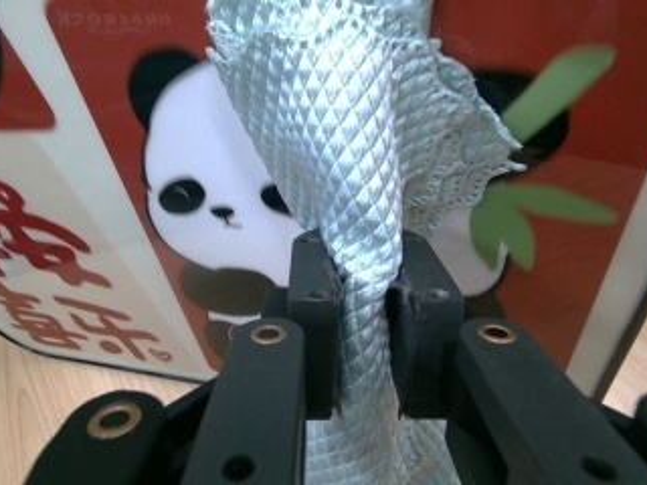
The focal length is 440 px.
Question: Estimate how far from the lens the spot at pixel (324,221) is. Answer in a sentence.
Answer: The distance between the lens and the spot at pixel (324,221) is 3.4 in.

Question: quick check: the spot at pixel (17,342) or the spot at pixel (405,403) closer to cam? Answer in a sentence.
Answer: Between the spot at pixel (17,342) and the spot at pixel (405,403), the one closer to the camera is the spot at pixel (405,403).

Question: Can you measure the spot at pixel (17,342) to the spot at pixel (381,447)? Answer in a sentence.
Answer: The spot at pixel (17,342) and the spot at pixel (381,447) sit about 10.0 in from each other.

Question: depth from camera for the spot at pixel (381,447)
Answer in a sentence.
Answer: The camera depth at the spot at pixel (381,447) is 3.6 in.

